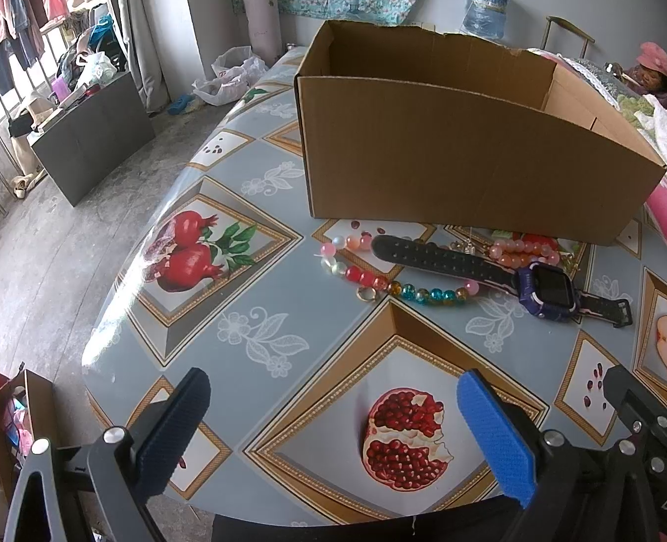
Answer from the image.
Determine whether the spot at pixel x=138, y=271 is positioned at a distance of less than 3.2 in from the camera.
No
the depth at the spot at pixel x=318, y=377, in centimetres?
15.7 cm
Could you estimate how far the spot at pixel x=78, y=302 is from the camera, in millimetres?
695 mm
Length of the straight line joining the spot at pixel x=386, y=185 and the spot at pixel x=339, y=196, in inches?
1.3 in
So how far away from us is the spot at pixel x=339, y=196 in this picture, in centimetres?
19.8 cm
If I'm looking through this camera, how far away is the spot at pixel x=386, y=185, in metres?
0.188 m
